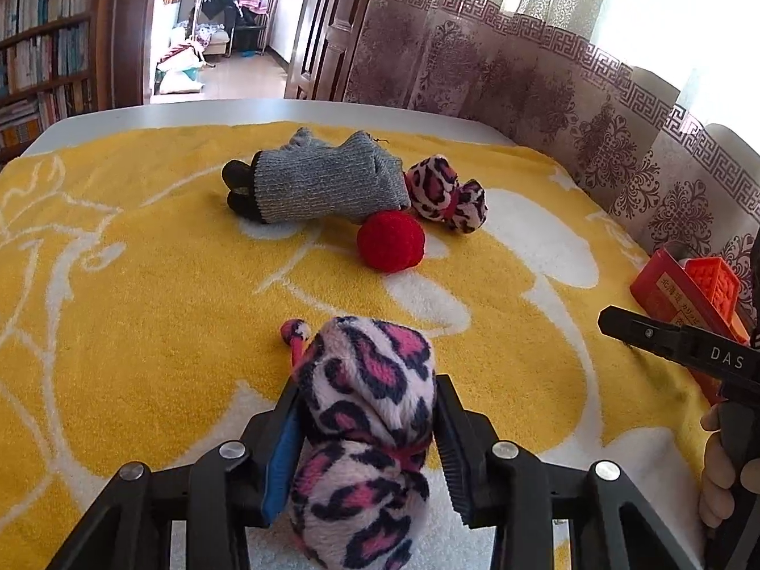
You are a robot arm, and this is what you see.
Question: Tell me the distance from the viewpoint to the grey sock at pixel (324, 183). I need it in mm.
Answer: 189 mm

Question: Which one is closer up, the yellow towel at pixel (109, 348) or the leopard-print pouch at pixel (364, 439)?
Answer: The leopard-print pouch

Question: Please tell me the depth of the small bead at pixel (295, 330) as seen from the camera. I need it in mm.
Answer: 158 mm

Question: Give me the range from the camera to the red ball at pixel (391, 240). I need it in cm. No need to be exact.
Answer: 20 cm

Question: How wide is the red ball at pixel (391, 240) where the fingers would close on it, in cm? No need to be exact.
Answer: 4 cm

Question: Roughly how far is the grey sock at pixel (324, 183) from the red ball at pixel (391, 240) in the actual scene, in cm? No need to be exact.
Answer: 5 cm

